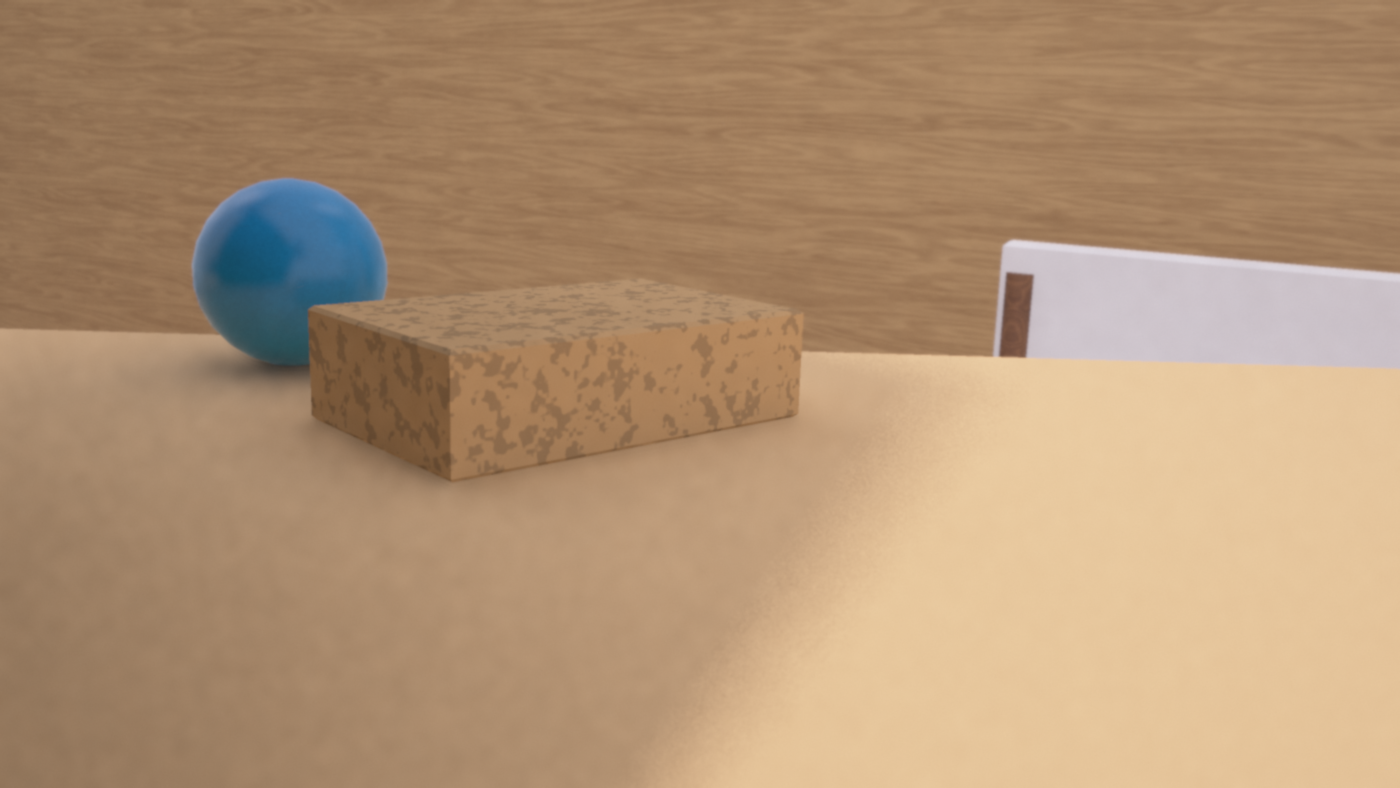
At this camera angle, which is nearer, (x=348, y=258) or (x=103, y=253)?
(x=348, y=258)

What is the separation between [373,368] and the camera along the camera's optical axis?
0.226 meters

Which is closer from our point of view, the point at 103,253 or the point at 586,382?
the point at 586,382

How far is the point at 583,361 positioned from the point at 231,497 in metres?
0.062

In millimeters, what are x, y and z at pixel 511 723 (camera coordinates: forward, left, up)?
(131, 19, -34)

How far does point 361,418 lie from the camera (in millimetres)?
232

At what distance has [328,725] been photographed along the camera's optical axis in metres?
0.129

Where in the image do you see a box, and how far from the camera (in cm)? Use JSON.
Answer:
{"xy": [549, 371], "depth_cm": 21.9}

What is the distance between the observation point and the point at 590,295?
26.8 centimetres

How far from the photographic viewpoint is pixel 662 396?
0.237 metres

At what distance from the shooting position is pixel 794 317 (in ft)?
0.843

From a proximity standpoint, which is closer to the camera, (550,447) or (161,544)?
(161,544)

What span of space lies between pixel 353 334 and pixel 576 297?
5.1 cm

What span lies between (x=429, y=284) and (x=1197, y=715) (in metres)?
3.115

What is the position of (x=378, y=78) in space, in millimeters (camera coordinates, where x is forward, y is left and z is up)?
(3124, 791, 776)

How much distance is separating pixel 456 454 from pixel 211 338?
0.145 metres

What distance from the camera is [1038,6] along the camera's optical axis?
224.3cm

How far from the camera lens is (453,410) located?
0.682ft
